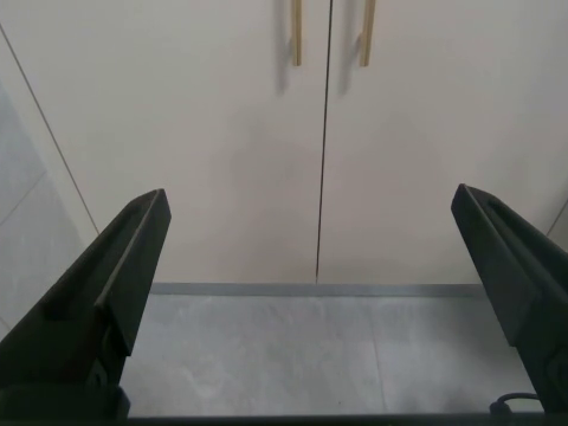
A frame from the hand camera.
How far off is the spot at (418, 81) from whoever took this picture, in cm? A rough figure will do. 52
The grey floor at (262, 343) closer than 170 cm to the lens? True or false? true
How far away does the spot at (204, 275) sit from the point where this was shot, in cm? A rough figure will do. 81
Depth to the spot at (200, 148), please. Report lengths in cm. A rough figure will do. 60
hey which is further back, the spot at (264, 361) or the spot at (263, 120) spot at (264, 361)
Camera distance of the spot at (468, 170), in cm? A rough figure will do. 61
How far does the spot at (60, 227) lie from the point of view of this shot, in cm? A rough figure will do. 68
